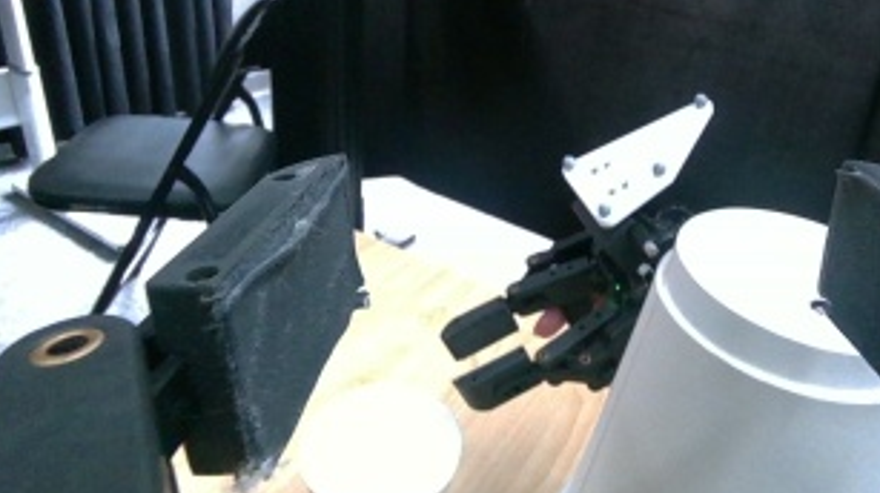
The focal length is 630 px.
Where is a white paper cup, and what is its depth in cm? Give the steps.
Pixel: (382, 437)
Opposite edges: (302, 451), (460, 451)
Size in the image = 460 - 302 = 158 px
Real size ≈ 8.8 cm
Depth = focal length · real size / size in the image = 630 · 8.8 / 158 = 35.1 cm
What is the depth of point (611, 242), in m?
0.309
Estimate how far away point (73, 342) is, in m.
0.065
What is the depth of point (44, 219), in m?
1.688
